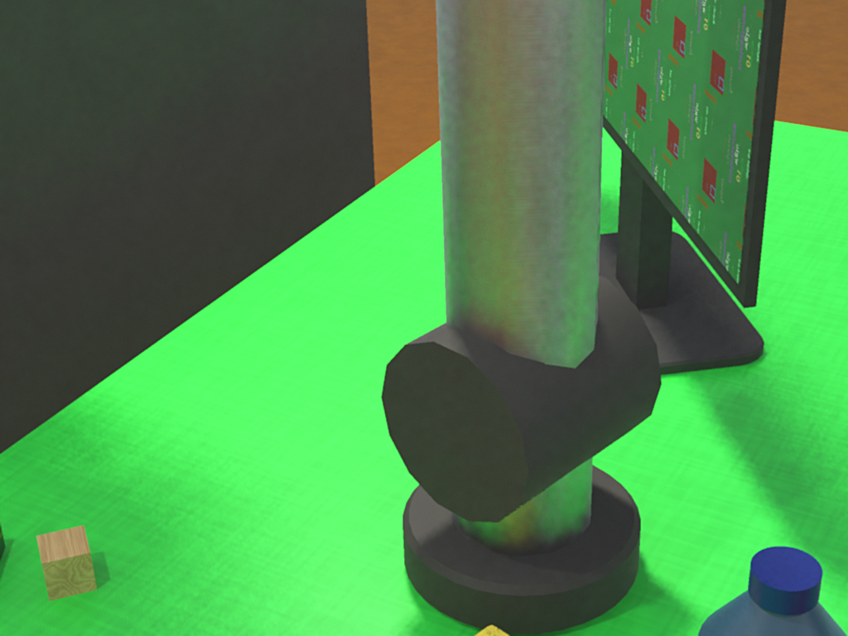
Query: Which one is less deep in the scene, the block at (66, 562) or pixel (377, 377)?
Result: The block at (66, 562).
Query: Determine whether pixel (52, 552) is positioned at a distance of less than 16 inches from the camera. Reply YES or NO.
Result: NO.
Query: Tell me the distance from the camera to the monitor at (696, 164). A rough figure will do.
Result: Around 35 inches.
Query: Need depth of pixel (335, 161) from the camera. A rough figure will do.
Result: Around 65 inches.
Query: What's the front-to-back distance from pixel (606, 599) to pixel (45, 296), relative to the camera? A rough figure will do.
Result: Around 19 inches.
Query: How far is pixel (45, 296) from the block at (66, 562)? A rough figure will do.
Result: Around 20 inches.
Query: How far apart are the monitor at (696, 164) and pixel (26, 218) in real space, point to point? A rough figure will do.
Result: Around 24 inches.
